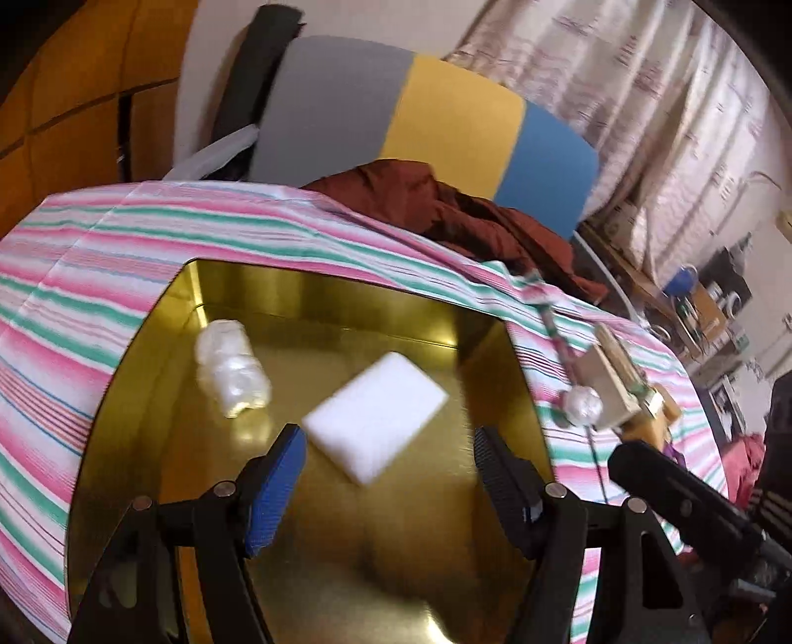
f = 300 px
Tell me how far into the scene the white foam block seen at column 375, row 414 sits, measured from the camera. Write numbers in words. eight inches
What would you say the width of the white foam block seen at column 375, row 414 is? Write numbers in words. two inches
